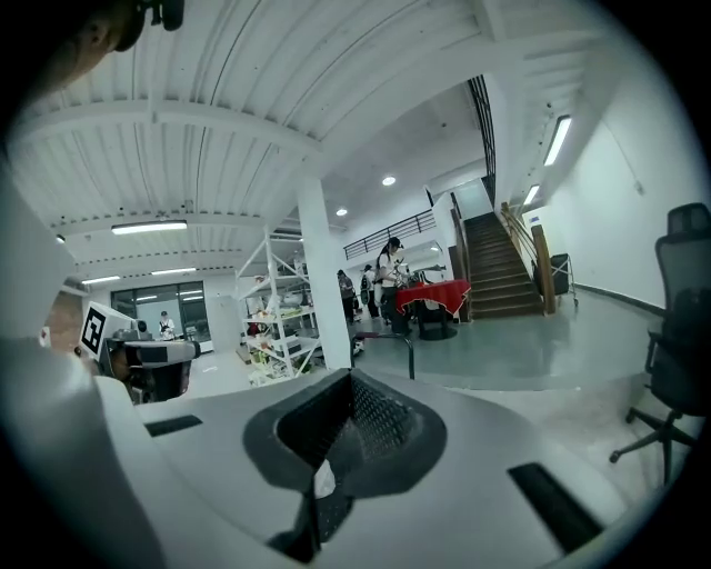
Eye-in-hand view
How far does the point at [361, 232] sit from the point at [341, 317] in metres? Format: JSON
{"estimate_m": 7.79}
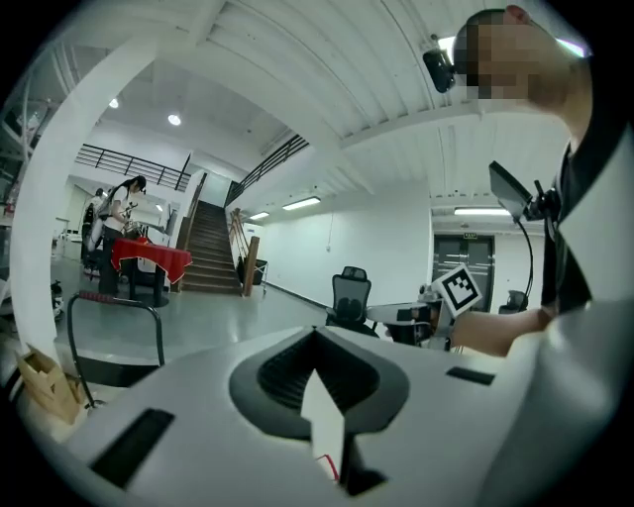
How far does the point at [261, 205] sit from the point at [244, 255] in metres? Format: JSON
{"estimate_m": 1.97}
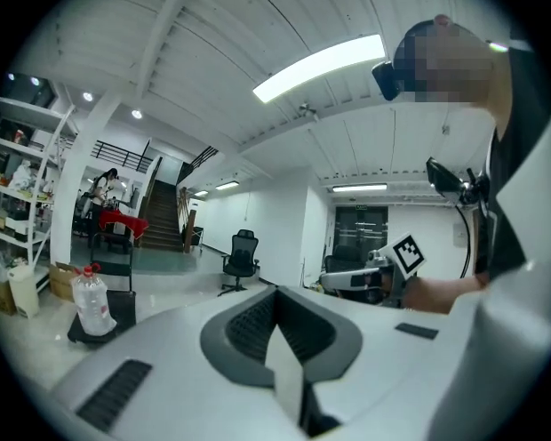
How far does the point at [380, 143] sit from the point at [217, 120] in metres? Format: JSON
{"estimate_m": 2.77}
